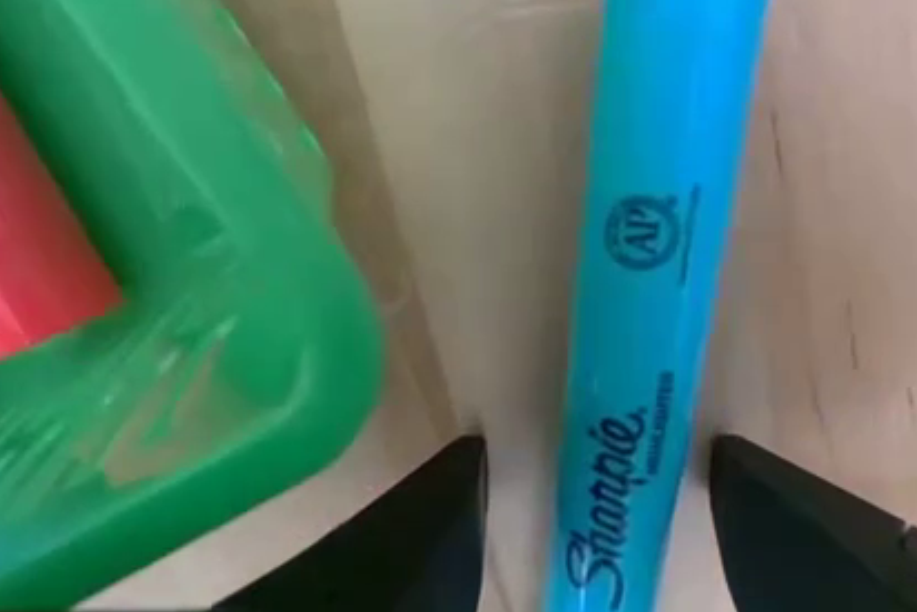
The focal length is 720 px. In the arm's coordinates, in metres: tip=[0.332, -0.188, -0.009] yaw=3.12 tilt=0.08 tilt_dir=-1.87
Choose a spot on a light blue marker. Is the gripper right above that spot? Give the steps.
Light blue marker: pixel (642, 366)
Spot straight below the gripper: (604, 474)
Gap right in the image ≈ 0.002 m
Gap up in the image ≈ 0.023 m
Image right, in the arm's axes = (cos(yaw), sin(yaw)) = (cos(3.12), sin(3.12)) = (-1.000, 0.022)
Image up, in the arm's axes = (-sin(yaw), cos(yaw)) = (-0.022, -1.000)
Move = gap right * image right + gap up * image up = 0.002 * (-1.000, 0.022) + 0.023 * (-0.022, -1.000) = (-0.003, -0.023) m
Target = tip + move = (0.332, -0.188) + (-0.003, -0.023) = (0.329, -0.211) m
Distance to move = sqrt((-0.003)^2 + (-0.023)^2) = 0.023 m
Lined up (within 0.02 m)? 0.023 >= 0.02, so no
